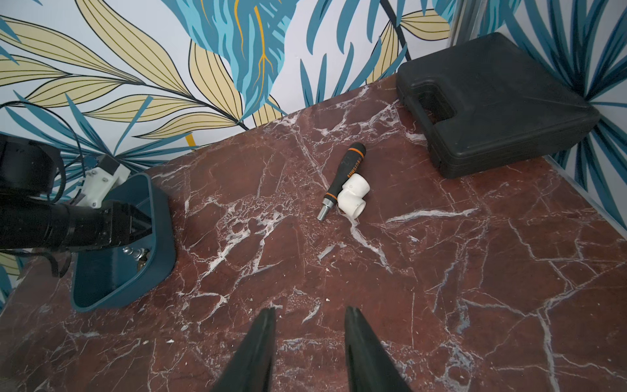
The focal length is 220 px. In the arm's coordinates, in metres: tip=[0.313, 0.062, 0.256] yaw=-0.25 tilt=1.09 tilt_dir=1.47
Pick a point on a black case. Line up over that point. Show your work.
Black case: pixel (502, 102)
Going straight down, the gripper lands at: (359, 344)
Gap right in the image ~ 0.250 m
Gap up in the image ~ 0.279 m
Image right, in the arm's axes = (cos(yaw), sin(yaw)) = (cos(-0.25), sin(-0.25)) = (0.969, -0.247)
Image up, in the arm's axes = (-sin(yaw), cos(yaw)) = (0.247, 0.969)
Move = gap right * image right + gap up * image up = 0.250 * (0.969, -0.247) + 0.279 * (0.247, 0.969) = (0.311, 0.209) m
Target = tip + move = (0.313, 0.062) + (0.311, 0.209) = (0.624, 0.271) m
Distance to move = sqrt(0.311**2 + 0.209**2) = 0.375 m
Lined up already (within 0.02 m)? 0.375 >= 0.02, so no
